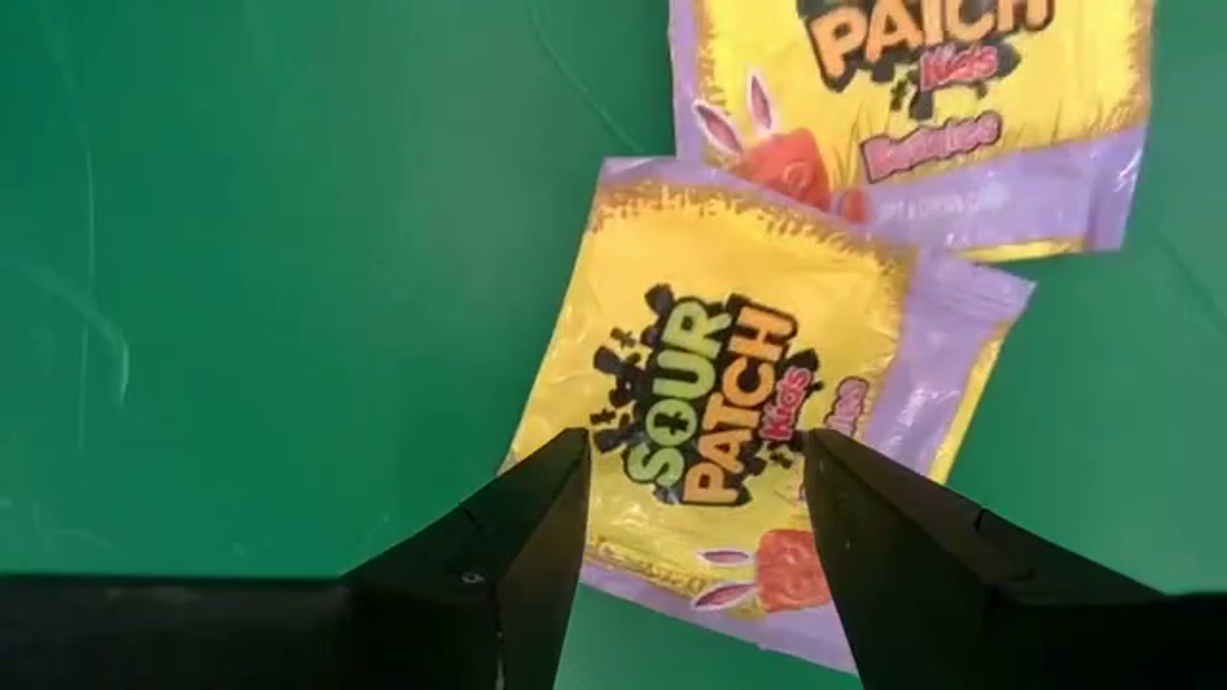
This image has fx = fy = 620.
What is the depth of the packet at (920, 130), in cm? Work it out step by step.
Physical size ≈ 8.0 cm
Edge pixels: (677, 130), (1145, 130)
Apparent size = 1145 − 677 = 468 px
Depth = focal length × physical size ÷ apparent size = 620 × 8.0 ÷ 468 = 10.6 cm
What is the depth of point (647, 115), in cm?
11.4
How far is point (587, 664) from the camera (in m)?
0.13
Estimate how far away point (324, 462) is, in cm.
12.7
